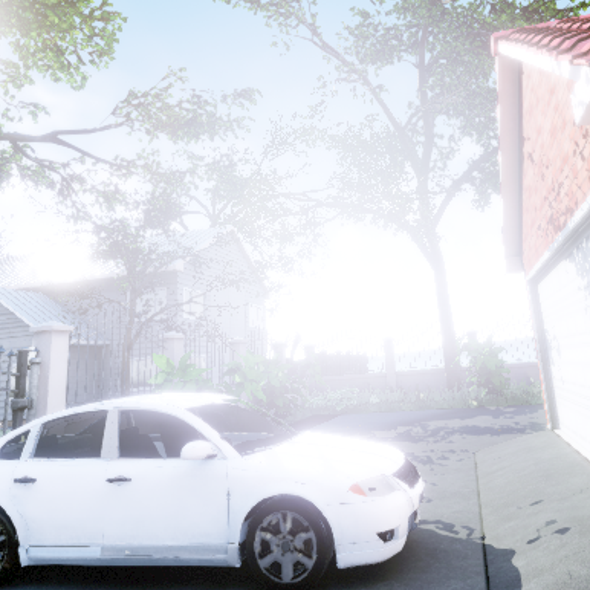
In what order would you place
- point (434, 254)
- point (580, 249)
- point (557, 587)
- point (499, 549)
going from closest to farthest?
point (557, 587) < point (499, 549) < point (580, 249) < point (434, 254)

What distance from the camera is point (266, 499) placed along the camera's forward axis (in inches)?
169

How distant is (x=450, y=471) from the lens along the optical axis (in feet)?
23.5

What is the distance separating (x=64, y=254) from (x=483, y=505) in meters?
28.8

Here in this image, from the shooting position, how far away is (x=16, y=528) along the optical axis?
15.3 ft

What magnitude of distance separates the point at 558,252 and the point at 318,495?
170 inches

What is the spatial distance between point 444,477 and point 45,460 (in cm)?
486

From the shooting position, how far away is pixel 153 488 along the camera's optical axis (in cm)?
431

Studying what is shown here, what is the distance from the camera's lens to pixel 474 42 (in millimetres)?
17798

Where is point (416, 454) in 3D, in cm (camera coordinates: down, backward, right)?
(277, -868, 219)

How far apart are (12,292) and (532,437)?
72.2 ft

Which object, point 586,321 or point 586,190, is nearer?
point 586,190

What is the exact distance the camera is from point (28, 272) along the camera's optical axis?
87.4 feet

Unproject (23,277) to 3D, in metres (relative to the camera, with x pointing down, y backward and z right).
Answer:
(-1.03, -25.82, -13.02)

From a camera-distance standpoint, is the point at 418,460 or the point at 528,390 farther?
the point at 528,390

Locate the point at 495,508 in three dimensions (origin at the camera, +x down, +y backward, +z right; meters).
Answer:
(2.20, -5.10, 2.12)

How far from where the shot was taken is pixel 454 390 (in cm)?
1708

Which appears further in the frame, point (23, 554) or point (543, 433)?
point (543, 433)

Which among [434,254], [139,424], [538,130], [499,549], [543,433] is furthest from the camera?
[434,254]

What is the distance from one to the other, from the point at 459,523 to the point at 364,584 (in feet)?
5.10

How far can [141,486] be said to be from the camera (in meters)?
4.35

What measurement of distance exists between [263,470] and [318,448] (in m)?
0.59

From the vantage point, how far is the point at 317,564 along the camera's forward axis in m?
3.78
